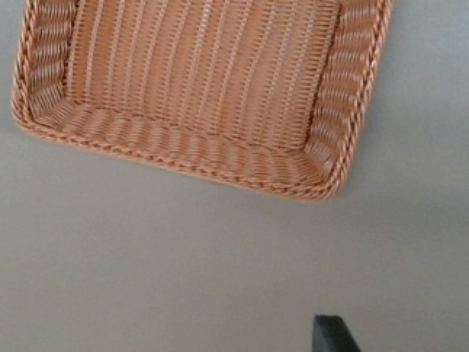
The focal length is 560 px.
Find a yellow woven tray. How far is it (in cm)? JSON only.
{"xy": [196, 45], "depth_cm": 60.3}
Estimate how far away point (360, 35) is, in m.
0.56
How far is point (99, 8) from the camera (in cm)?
60.1
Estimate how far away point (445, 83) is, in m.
0.60
